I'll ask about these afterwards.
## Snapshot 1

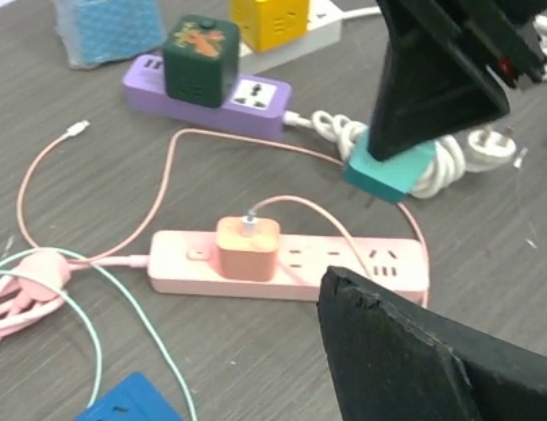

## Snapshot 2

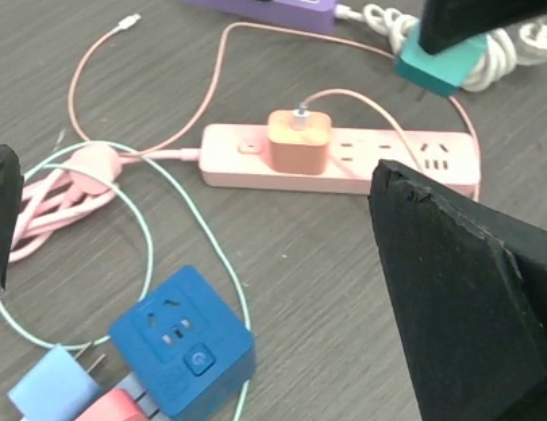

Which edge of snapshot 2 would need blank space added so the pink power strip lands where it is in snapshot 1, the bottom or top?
top

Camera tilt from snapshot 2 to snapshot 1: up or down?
up

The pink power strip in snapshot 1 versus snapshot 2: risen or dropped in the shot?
dropped

